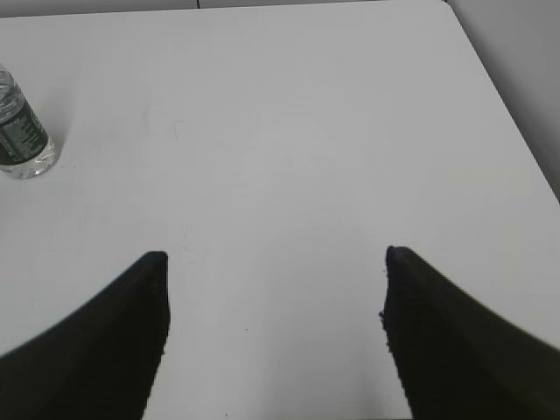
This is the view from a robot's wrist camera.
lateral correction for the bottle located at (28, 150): left
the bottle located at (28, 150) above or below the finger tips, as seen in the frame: above
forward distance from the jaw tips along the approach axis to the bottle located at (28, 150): 12 inches
